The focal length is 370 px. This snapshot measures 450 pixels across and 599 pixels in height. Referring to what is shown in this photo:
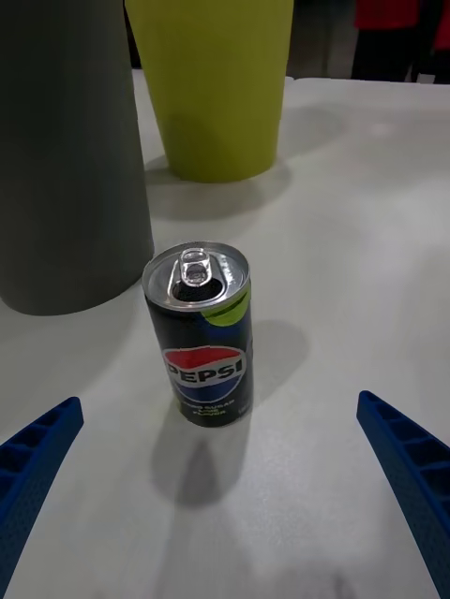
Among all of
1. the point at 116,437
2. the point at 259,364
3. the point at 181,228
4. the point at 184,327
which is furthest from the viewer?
the point at 181,228

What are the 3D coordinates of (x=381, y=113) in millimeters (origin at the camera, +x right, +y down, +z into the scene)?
(275, -329, 639)

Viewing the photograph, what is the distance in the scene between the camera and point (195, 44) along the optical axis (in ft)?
1.205

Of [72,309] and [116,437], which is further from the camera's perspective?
[72,309]

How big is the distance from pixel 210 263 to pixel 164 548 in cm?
14.5

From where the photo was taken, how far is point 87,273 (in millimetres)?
298

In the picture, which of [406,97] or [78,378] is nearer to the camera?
[78,378]

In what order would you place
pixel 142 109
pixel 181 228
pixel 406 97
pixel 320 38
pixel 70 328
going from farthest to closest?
1. pixel 320 38
2. pixel 142 109
3. pixel 406 97
4. pixel 181 228
5. pixel 70 328

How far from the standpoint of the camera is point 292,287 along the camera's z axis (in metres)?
0.318

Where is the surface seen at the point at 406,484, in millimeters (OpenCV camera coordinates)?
(52, 53, 105)

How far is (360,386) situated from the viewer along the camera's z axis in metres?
0.242

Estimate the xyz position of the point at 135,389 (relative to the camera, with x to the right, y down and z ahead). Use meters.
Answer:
(-0.061, 0.061, 0.254)

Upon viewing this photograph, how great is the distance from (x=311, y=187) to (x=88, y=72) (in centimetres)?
30.2

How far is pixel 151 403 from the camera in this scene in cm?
24.5

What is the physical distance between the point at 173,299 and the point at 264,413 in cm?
10.9

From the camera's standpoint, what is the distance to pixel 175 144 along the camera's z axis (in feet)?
1.539

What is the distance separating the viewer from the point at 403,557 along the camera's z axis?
17.2cm

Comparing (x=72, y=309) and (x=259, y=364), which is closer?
(x=259, y=364)

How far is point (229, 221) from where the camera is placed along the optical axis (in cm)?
40.8

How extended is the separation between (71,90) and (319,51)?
3295mm

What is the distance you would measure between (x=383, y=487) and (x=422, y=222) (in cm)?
28.4

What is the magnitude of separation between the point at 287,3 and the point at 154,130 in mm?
350

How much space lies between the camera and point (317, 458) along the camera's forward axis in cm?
20.9
